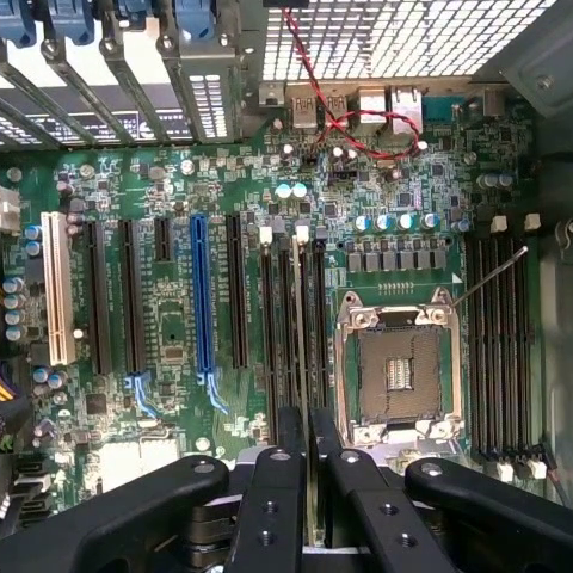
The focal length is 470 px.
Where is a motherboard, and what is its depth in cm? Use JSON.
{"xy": [198, 289], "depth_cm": 27.1}
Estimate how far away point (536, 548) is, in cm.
8.1
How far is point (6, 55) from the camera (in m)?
0.17
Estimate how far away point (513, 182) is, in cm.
28.8
